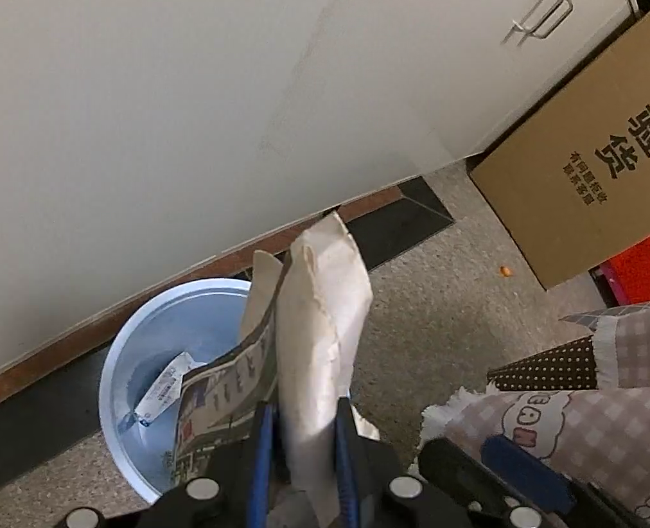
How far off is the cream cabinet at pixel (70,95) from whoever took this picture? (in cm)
Roughly 19.0 centimeters.
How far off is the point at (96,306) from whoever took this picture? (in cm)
Roughly 47.0 centimeters.
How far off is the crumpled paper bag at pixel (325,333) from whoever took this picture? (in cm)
Roughly 11.0 centimeters.
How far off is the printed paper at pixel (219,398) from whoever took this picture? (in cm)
Roughly 14.0 centimeters.
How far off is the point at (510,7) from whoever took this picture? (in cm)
Roughly 38.6 centimeters.
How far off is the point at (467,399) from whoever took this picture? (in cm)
Roughly 34.6 centimeters.
